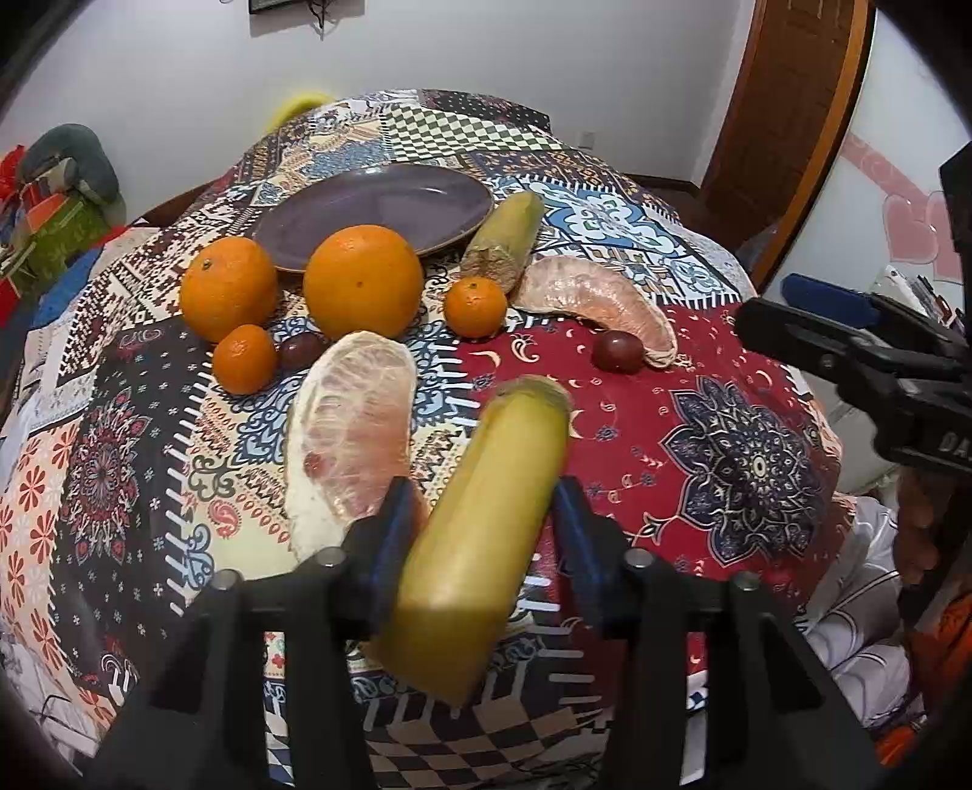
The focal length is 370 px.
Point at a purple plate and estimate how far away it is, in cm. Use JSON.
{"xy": [430, 204], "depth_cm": 28.5}
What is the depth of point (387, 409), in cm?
15.1
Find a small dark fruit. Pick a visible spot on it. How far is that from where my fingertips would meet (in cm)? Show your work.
Where the fingertips would meet: pixel (486, 489), depth: about 13.1 cm
Small dark fruit: pixel (619, 352), depth: about 17.6 cm
Forward = object depth - fingertip depth = 17.6 - 13.1 = 4.5 cm
Right of the fingertips: about 6.5 cm
Down from the fingertips: about -5.4 cm
Distance = sqrt(forward^2 + right^2 + down^2) = sqrt(4.5^2 + 6.5^2 + (-5.4)^2) = 9.6 cm
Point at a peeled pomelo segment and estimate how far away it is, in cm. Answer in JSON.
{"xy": [349, 423], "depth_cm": 13.8}
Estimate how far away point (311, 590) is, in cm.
6.2
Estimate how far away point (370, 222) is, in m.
0.271
